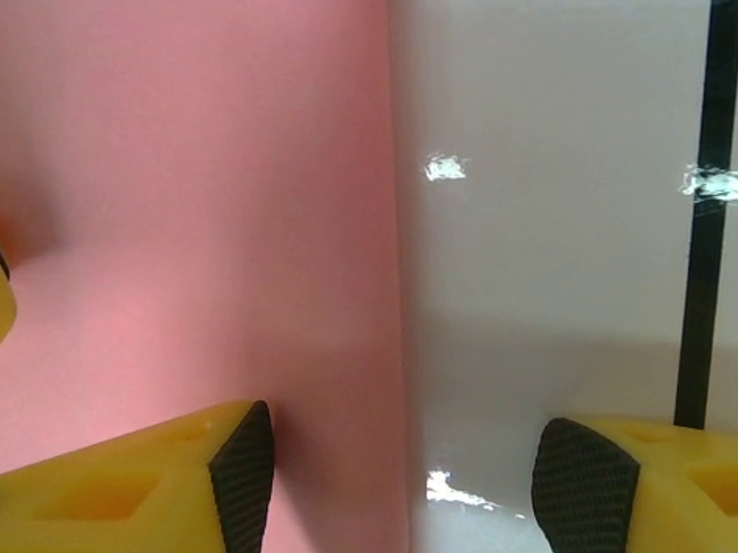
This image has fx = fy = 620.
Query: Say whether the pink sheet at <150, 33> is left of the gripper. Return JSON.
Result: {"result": true}
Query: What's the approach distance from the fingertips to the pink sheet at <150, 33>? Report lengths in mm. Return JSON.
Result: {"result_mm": 21}
